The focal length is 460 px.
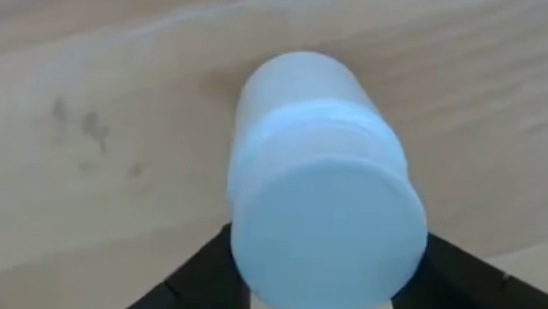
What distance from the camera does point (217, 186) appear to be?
0.518 feet

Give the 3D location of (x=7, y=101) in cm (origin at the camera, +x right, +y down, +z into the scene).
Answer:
(-8.4, -1.7, 14.3)

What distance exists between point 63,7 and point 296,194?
9.9 centimetres

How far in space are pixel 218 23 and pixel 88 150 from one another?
0.197 ft

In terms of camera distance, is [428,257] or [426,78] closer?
[428,257]

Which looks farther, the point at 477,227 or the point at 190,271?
the point at 477,227

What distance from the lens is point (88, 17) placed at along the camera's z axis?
13.6cm

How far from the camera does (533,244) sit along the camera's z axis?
177 millimetres

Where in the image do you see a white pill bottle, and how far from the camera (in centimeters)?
(319, 179), 8.0 centimeters

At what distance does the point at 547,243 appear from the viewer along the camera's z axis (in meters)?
0.18

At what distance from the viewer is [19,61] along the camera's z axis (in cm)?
13.9

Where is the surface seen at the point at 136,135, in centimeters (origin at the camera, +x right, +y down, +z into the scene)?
(-4.5, -0.6, 15.0)

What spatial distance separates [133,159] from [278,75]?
59 millimetres

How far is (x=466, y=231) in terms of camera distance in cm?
17.2

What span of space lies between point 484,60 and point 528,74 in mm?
17

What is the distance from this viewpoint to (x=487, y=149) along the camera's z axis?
161mm

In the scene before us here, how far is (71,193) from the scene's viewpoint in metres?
0.16

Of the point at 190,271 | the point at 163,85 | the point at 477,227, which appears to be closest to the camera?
the point at 190,271
